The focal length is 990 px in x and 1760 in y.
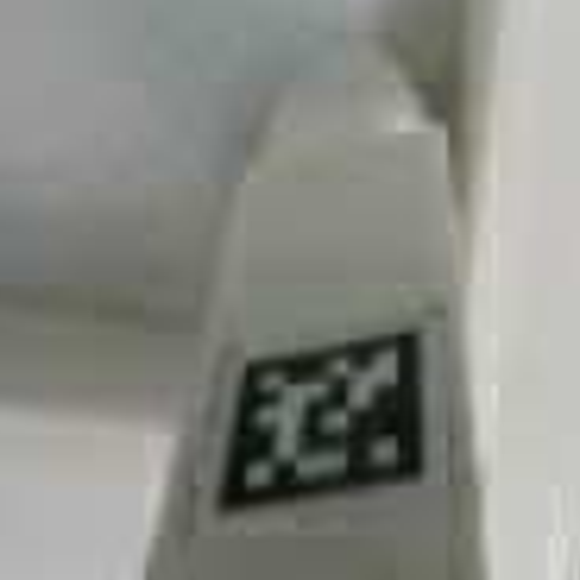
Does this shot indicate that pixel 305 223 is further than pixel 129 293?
No

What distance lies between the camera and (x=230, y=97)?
0.616ft

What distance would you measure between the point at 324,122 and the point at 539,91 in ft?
0.117

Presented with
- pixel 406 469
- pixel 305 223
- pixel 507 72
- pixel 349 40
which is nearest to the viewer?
pixel 406 469

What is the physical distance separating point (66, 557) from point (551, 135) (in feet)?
0.307

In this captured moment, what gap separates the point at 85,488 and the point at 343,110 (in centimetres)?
5.9

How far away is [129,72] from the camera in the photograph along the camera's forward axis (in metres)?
0.186

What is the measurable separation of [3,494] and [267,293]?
0.069 metres

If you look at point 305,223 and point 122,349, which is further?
point 122,349

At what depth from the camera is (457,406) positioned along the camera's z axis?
0.347 feet

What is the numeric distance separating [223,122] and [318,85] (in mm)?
21

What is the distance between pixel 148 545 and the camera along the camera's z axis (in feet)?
0.591

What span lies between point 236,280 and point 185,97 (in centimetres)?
6.0

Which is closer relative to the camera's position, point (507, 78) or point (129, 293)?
point (507, 78)

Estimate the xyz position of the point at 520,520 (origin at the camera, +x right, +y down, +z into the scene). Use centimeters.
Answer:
(4.2, 2.4, 17.9)

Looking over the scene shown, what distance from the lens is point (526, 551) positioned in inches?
7.08

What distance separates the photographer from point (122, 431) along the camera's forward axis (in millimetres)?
177

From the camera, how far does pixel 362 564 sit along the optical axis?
92 millimetres

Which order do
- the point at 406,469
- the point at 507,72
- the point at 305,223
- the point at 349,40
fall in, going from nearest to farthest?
the point at 406,469
the point at 305,223
the point at 507,72
the point at 349,40

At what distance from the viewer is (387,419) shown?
10.6 centimetres

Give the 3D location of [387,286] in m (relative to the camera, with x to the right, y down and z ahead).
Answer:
(0.012, 0.000, 0.124)

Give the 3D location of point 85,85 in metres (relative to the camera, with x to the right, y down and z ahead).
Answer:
(-0.037, -0.021, 0.187)

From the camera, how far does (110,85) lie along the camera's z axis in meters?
0.187
